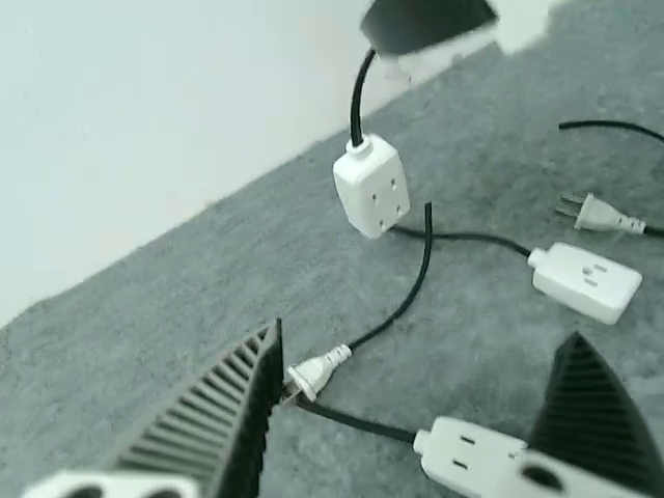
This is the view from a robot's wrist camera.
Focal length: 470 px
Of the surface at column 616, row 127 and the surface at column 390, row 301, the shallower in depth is the surface at column 390, row 301.
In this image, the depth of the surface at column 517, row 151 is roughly 39 cm.
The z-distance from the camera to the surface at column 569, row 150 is 37 cm.
